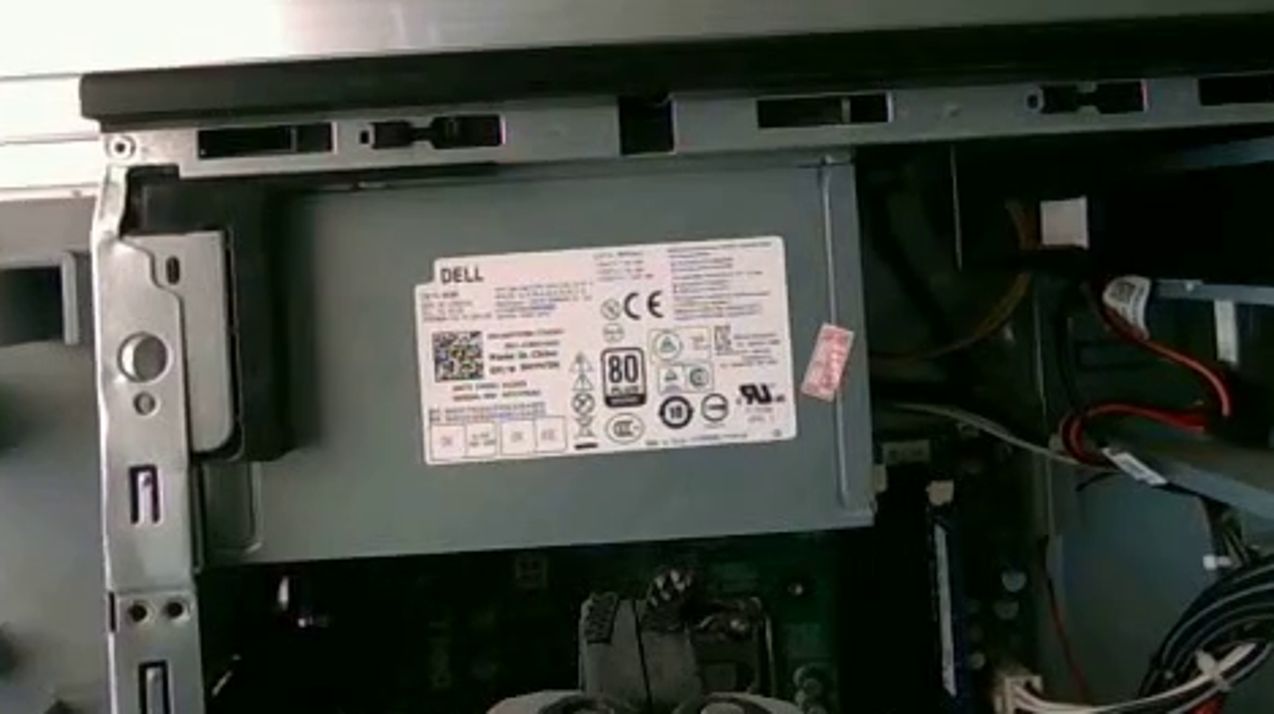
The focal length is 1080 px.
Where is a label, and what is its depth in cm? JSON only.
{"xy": [628, 346], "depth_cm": 22.4}
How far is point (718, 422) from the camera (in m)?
0.224
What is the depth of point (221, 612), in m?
0.225
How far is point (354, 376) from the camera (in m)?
0.222
